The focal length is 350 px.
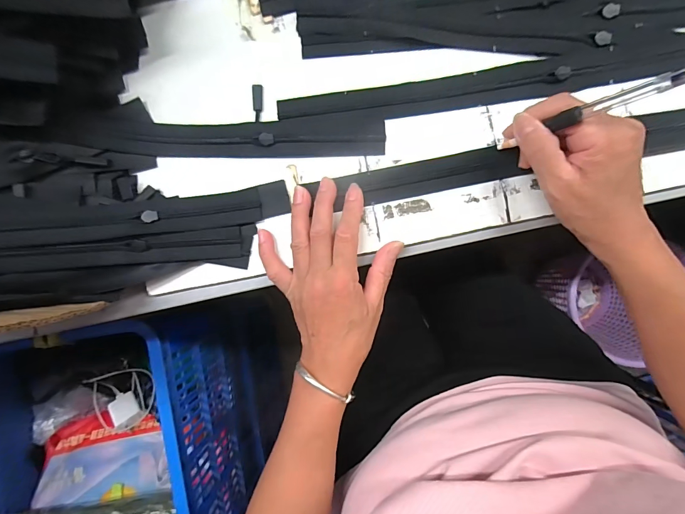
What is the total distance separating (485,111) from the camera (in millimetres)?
315

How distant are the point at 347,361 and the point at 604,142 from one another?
0.244m

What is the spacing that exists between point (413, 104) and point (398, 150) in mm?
43

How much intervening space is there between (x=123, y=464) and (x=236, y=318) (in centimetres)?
31.7

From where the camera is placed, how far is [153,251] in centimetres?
30.9

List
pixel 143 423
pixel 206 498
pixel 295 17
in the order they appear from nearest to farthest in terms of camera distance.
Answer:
pixel 295 17, pixel 206 498, pixel 143 423

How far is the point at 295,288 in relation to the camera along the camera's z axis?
0.316 m

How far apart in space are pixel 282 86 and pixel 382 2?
11.5 cm

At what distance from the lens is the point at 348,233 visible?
0.300 metres

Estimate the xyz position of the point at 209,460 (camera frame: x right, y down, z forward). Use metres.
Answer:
(-0.218, 0.333, 0.580)

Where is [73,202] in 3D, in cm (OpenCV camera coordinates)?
(-23.4, -4.7, 30.9)

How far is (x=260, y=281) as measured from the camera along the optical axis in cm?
33.2

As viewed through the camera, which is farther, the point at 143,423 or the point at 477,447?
the point at 143,423

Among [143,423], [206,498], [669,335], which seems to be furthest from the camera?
[143,423]

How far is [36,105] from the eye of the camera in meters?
0.282

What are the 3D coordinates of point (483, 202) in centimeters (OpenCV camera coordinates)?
(12.5, -4.8, 31.4)

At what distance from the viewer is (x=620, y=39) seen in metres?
0.300

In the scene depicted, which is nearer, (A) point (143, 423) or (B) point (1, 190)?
(B) point (1, 190)

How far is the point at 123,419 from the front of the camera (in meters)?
0.668

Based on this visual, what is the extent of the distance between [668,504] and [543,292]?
853mm

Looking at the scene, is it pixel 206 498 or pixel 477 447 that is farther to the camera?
pixel 206 498

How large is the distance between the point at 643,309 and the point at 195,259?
0.376 m

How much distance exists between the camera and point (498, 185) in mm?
314
